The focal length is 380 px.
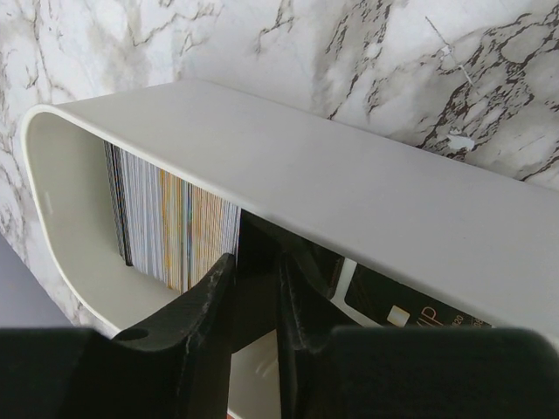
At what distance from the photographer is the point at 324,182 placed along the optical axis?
116 millimetres

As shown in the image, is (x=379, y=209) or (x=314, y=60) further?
(x=314, y=60)

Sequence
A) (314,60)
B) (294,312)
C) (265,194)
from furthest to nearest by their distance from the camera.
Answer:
(314,60) → (265,194) → (294,312)

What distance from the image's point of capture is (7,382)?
0.099 feet

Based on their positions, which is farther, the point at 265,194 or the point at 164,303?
the point at 164,303

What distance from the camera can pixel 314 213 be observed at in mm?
103

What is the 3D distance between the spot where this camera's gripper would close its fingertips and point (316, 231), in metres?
0.057

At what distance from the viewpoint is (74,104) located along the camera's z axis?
0.466 feet

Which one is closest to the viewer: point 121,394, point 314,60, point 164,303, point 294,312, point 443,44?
point 121,394

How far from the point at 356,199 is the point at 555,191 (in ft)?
0.239

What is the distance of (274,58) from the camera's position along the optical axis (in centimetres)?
16.4

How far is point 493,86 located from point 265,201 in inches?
3.41

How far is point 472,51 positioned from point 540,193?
0.172 feet

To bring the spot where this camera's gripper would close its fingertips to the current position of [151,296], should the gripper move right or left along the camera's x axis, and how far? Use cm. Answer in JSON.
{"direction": "left", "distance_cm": 5.4}

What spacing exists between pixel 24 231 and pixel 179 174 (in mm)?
386

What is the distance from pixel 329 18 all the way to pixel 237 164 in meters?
0.072

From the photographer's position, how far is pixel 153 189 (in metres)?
0.160

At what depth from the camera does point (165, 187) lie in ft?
0.511

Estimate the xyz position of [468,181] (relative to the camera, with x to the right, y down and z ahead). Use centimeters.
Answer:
(6.4, -1.0, 12.8)

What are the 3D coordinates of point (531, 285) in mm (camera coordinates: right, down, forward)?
(60, 18, 89)

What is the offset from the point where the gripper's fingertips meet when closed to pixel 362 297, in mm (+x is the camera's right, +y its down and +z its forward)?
(44, 17, 15)

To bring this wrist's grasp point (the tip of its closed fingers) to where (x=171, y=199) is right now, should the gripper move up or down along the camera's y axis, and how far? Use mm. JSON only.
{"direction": "up", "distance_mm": 25}

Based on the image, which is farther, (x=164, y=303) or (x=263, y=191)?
(x=164, y=303)

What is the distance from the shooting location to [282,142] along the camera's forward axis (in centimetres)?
13.7

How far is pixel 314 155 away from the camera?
13.1cm

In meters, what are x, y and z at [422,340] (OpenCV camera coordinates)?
(0.013, 0.012, 0.033)

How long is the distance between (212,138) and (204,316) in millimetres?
69
